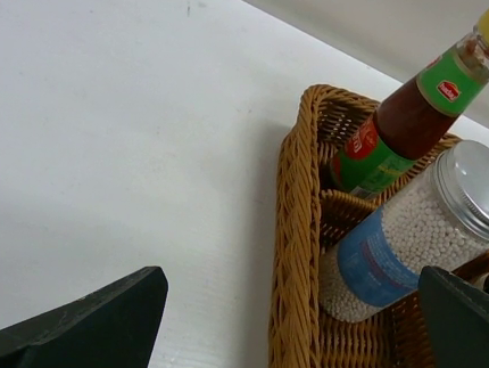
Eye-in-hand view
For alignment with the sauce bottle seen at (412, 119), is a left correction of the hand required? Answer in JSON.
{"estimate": false}
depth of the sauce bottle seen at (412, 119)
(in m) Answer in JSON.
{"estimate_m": 0.311}
